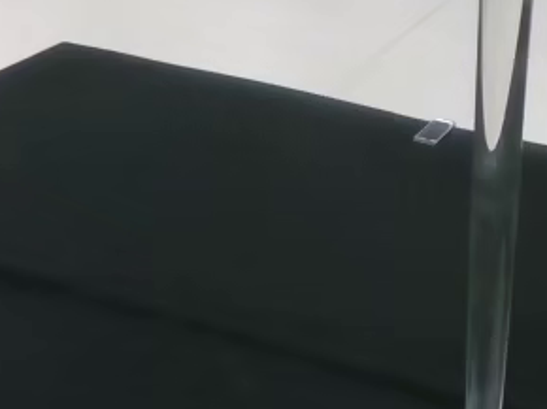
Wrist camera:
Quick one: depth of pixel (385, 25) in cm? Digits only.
361.3
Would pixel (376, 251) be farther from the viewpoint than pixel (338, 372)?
Yes
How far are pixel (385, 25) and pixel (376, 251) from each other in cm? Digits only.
297.6
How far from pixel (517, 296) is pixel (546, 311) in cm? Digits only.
2.1
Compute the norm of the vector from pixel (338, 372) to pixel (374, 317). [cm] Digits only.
5.9
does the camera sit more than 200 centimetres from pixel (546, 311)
No
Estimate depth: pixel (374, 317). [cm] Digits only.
64.3
